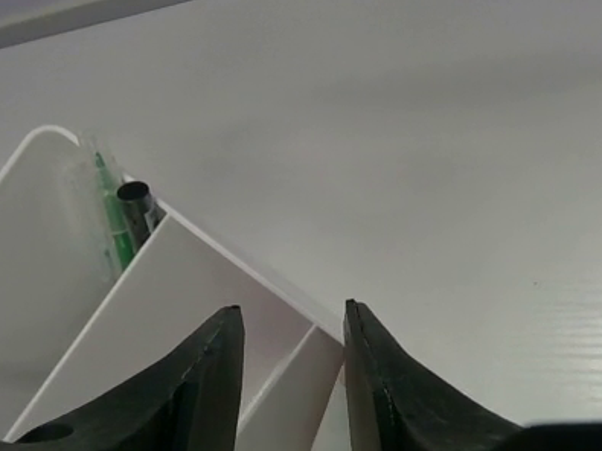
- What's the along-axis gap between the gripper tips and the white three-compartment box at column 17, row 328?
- 3.1 cm
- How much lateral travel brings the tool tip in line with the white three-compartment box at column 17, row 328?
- 9.9 cm to the left
